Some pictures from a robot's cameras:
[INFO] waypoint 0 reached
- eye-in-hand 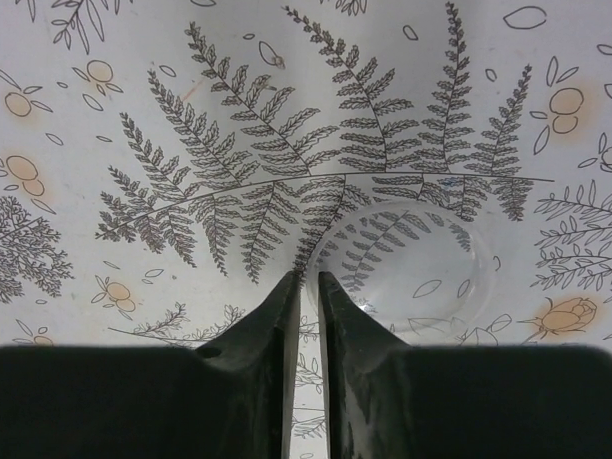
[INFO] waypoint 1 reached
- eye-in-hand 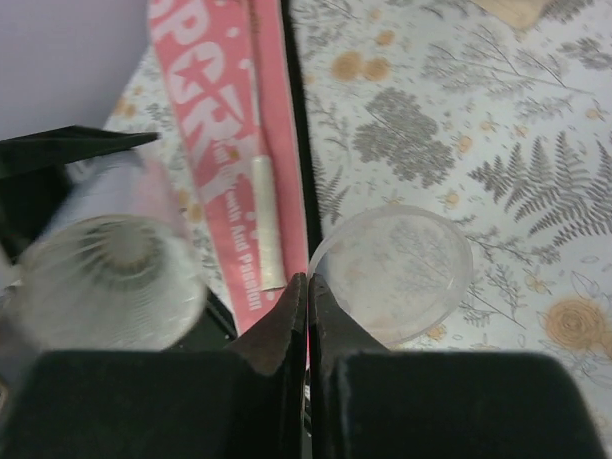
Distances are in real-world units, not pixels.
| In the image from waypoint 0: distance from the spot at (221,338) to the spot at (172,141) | 7cm. |
